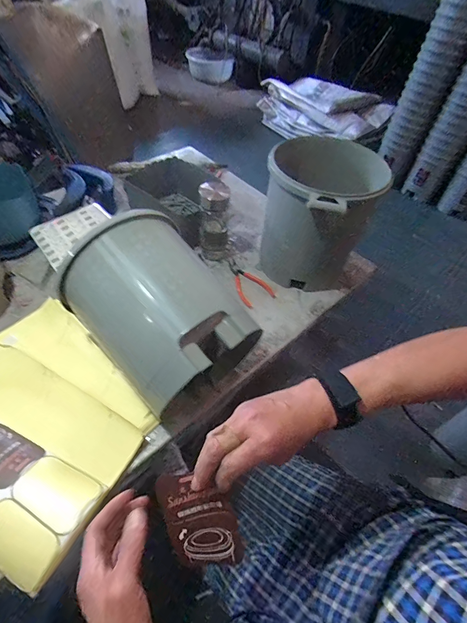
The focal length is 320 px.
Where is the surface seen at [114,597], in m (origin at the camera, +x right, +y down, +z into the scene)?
(-0.089, 0.212, 0.245)

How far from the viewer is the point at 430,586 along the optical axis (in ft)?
0.774

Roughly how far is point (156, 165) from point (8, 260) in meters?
0.460

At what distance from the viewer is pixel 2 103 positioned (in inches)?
58.04

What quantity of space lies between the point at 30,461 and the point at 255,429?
1.271 ft

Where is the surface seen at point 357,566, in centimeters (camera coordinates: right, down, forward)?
(14.1, 28.9, 37.7)

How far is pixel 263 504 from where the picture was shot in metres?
0.560

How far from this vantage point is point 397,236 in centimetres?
55.6

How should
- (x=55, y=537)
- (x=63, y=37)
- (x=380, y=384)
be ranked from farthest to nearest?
1. (x=63, y=37)
2. (x=55, y=537)
3. (x=380, y=384)

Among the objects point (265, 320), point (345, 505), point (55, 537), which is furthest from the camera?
point (265, 320)

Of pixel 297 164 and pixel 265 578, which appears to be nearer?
pixel 265 578

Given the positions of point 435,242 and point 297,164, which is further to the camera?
point 297,164

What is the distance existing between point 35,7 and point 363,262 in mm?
1682

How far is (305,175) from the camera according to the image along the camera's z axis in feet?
3.034

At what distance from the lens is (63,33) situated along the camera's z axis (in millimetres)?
1359

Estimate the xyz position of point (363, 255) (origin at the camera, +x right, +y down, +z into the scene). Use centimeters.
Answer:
(25.5, -11.2, 63.8)

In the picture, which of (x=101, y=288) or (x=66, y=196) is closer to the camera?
(x=101, y=288)

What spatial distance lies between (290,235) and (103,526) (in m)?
0.578

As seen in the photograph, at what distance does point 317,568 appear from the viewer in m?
0.434

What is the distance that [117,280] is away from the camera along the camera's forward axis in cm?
45.2

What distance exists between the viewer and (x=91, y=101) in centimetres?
159.6

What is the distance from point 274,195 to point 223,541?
0.557 metres

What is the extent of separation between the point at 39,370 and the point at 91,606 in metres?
0.416
